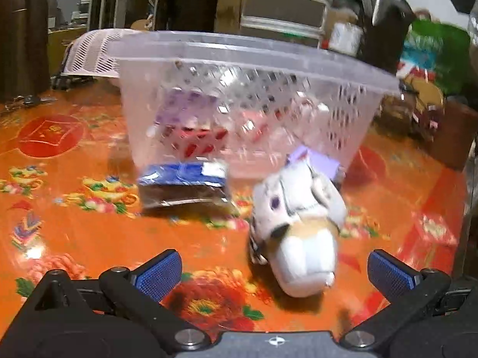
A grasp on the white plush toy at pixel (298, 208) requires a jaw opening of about 54 mm.
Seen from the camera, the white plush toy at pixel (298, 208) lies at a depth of 162 mm.
